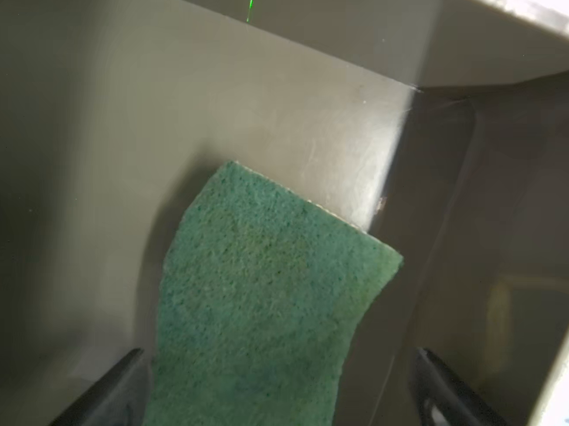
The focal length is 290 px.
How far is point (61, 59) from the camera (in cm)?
9.8
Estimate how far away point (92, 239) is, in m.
0.109
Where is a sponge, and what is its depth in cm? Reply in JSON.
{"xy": [274, 276], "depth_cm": 9.7}
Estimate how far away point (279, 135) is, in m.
0.108
